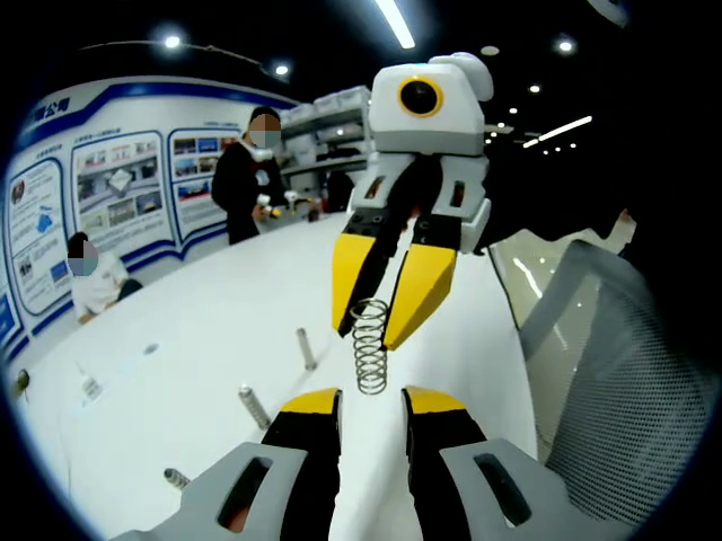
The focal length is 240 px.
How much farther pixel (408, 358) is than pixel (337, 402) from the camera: nineteen centimetres.
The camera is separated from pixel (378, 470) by fifteen centimetres.
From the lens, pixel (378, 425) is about twenty centimetres away.
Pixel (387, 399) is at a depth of twenty-three centimetres.
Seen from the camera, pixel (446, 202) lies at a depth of twelve centimetres.
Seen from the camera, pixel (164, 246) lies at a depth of one hundred fifty-three centimetres.
